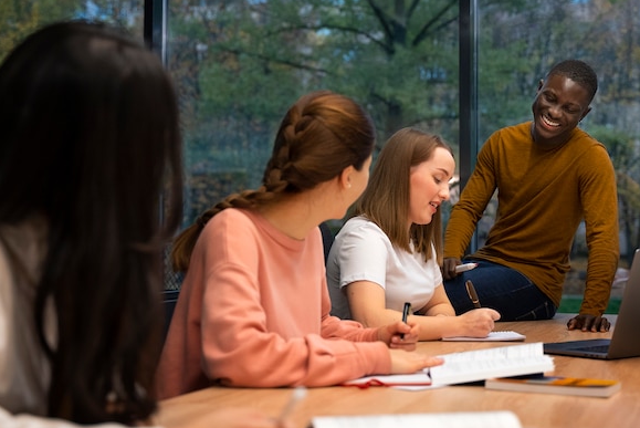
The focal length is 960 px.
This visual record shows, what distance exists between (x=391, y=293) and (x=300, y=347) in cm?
126

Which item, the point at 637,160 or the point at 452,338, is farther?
the point at 637,160

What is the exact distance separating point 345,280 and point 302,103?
2.66 ft

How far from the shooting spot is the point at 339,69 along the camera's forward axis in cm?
532

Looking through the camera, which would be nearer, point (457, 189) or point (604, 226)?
point (604, 226)

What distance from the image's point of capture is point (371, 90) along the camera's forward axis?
5.25m

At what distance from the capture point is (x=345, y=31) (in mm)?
5330

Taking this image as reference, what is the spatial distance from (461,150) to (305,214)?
300cm

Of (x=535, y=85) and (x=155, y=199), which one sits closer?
(x=155, y=199)

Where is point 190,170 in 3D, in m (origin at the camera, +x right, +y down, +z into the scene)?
(-0.72, -0.24, 5.34)

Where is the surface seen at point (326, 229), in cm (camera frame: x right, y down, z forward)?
(2, 5, 328)

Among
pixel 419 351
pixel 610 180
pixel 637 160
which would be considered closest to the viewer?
pixel 419 351

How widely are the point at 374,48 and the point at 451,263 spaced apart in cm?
203

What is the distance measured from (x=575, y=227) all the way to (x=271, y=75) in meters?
2.17

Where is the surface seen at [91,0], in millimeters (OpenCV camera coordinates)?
(-1148, -1070, 4832)

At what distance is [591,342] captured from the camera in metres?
2.48

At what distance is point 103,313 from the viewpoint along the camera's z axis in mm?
1104

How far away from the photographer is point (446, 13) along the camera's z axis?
507cm

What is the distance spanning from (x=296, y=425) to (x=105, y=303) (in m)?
0.39

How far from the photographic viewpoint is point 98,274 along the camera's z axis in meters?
1.09

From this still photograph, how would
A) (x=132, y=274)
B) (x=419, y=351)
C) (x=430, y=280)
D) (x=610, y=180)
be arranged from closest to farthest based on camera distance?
(x=132, y=274) < (x=419, y=351) < (x=430, y=280) < (x=610, y=180)

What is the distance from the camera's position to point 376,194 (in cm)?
293

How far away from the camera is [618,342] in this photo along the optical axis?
217cm
